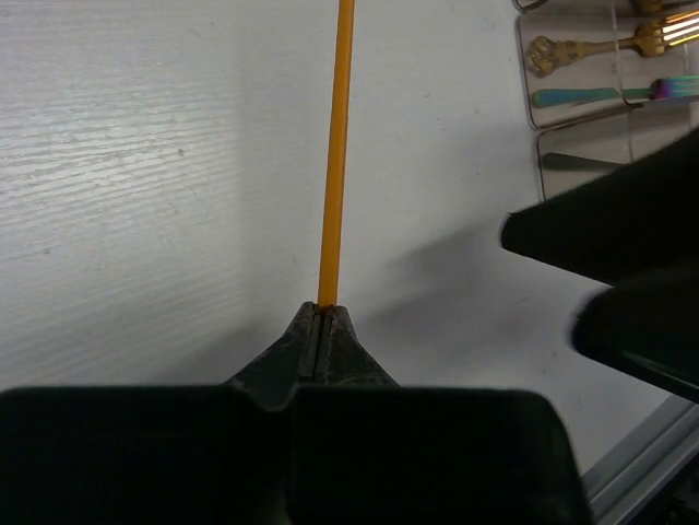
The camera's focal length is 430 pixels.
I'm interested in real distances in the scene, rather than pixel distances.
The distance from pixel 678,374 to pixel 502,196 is 212 mm.
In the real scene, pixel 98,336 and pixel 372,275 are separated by 131 mm, point to point.
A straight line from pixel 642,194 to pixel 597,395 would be 249 mm long.
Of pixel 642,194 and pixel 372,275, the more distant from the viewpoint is pixel 372,275.
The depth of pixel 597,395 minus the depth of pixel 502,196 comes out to 60 mm.
